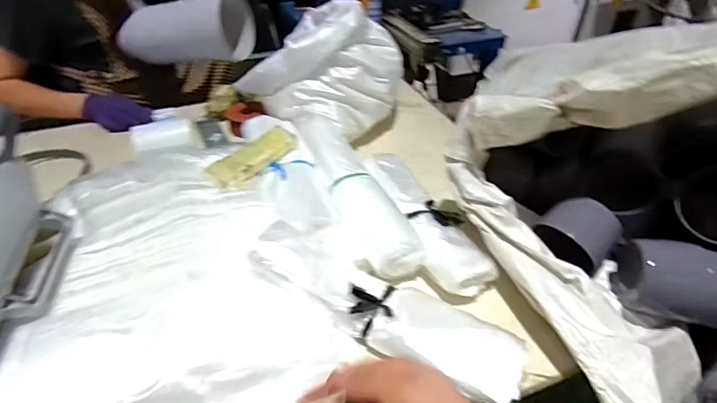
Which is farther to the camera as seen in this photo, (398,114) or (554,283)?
(398,114)

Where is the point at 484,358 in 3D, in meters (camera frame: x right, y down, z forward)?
(0.152, 0.191, 0.528)

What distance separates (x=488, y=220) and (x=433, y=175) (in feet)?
1.130

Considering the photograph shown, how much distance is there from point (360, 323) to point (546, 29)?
2254mm

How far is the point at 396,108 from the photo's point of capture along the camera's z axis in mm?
1132

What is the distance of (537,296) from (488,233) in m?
0.119

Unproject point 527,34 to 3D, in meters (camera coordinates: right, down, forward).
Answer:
(0.909, -0.902, 2.350)

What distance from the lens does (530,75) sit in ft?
2.713

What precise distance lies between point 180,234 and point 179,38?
779 millimetres

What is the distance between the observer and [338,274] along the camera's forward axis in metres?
0.650

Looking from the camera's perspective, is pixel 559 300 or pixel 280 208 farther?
pixel 280 208

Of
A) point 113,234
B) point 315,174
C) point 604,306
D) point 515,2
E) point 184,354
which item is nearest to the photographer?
point 184,354

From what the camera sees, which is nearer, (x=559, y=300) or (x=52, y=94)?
(x=559, y=300)

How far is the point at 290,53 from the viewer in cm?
94.2

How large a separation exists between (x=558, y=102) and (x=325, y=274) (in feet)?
1.307

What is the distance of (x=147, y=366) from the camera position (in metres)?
0.526

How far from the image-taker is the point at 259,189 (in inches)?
29.94

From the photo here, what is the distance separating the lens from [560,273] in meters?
0.618

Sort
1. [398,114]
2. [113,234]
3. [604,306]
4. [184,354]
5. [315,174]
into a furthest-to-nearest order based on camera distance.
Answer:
[398,114] > [315,174] > [113,234] > [604,306] > [184,354]

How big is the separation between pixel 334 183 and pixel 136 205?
32.4cm

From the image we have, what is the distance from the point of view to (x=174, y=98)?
1499mm

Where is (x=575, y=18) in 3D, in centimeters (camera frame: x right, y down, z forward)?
(123.3, -103.8, 247.5)

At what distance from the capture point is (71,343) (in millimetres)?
545
